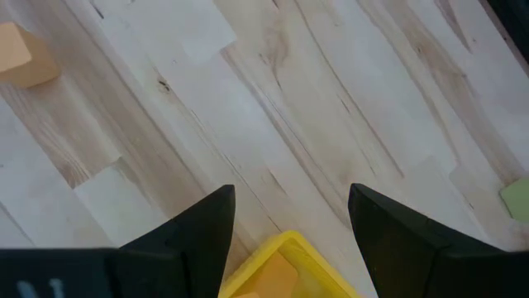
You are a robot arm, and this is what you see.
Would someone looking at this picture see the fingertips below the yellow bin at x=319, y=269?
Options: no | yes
no
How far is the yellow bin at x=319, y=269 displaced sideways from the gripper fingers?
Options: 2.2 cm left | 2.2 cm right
2.2 cm right
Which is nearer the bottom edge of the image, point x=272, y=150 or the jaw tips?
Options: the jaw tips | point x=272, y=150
the jaw tips
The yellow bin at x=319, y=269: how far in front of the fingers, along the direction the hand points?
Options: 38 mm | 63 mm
38 mm
